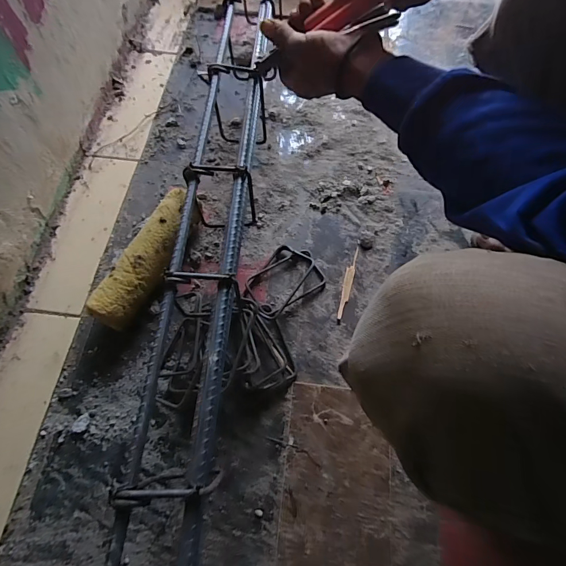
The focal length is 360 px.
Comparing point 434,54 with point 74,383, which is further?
point 434,54

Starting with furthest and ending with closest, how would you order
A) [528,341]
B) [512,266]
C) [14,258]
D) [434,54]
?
[434,54] → [14,258] → [512,266] → [528,341]

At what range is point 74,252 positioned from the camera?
58.8 centimetres

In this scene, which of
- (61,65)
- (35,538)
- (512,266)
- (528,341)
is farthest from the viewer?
(61,65)

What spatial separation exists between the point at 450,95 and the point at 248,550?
521mm

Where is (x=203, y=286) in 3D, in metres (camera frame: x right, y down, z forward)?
(-0.123, 0.005, 0.564)

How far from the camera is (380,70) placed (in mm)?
348

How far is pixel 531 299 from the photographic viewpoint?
16.8 cm

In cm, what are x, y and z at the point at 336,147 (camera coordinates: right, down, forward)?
(10.2, -25.7, 68.9)

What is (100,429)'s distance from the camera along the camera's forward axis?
1.578ft

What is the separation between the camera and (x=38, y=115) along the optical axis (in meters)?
0.538

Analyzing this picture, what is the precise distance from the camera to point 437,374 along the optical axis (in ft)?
0.553

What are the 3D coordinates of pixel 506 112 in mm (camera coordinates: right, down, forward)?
(169, -129, 275)

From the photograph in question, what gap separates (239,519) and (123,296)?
320 millimetres

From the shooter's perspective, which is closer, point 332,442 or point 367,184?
point 332,442

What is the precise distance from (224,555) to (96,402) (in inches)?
9.97

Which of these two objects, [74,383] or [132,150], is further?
[132,150]

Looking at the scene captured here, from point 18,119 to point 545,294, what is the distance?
0.641 metres

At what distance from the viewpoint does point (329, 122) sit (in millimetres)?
719

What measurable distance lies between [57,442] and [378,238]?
551mm

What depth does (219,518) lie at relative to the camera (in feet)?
1.452

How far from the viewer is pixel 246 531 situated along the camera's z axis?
1.447ft

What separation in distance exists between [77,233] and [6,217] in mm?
105
